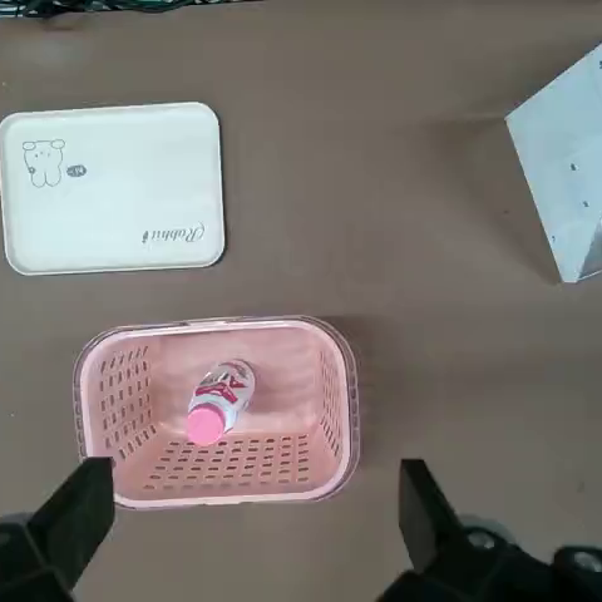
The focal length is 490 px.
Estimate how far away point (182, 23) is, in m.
0.66
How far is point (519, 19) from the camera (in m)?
0.64
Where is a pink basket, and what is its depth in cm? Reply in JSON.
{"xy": [290, 450], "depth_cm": 62.2}
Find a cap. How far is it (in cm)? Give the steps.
Position in the image: (206, 420)
Endpoints: (206, 404), (206, 444)
Size in pixels = 444 - 404 = 40 px
True size: about 3.9 cm
Distance from the camera = focal length * true size / size in pixels = 490 * 3.9 / 40 = 47.8 cm
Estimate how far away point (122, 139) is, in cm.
66.2
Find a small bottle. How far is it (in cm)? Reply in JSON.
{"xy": [223, 394], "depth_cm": 52.0}
